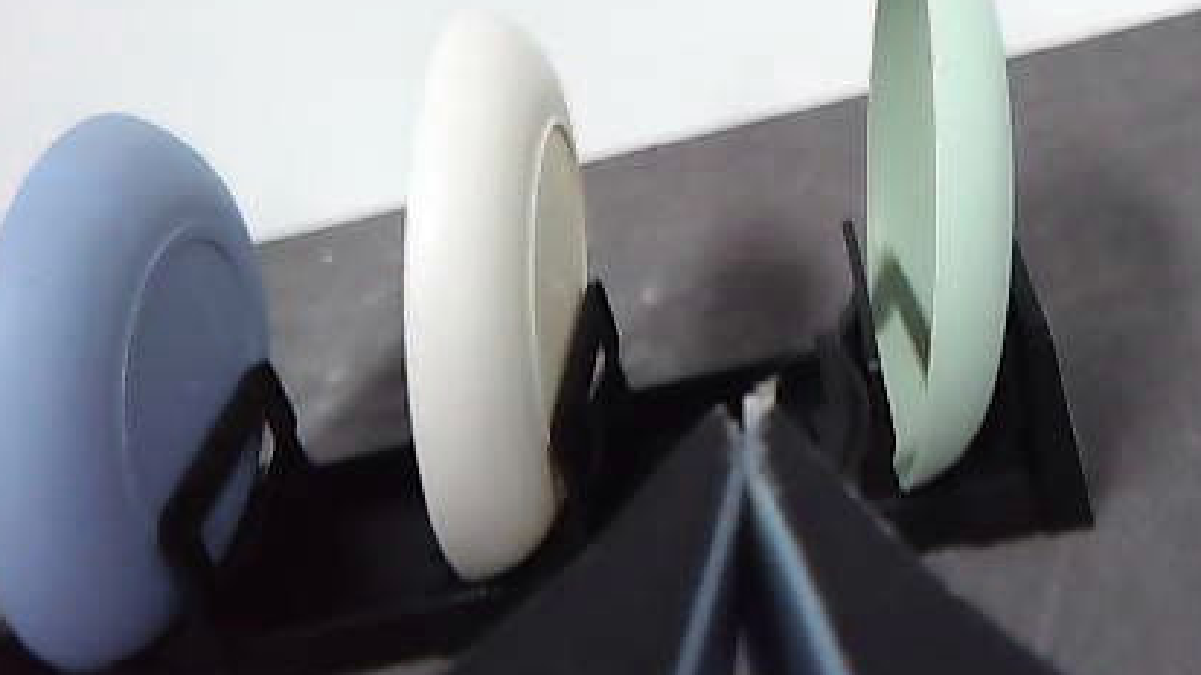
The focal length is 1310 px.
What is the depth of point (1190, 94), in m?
0.698
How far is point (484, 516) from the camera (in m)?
0.406
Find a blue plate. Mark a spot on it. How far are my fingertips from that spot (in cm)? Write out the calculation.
Where the fingertips would meet: pixel (749, 444), depth ≈ 13.4 cm
Blue plate: pixel (123, 309), depth ≈ 43.0 cm
Forward = object depth - fingertip depth = 43.0 - 13.4 = 29.6 cm
Right of the fingertips ≈ -20.4 cm
Down from the fingertips ≈ 1.3 cm
Distance = √(forward² + right² + down²) = √(29.6² + (-20.4)² + 1.3²) = 36.0 cm
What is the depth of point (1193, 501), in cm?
44.1
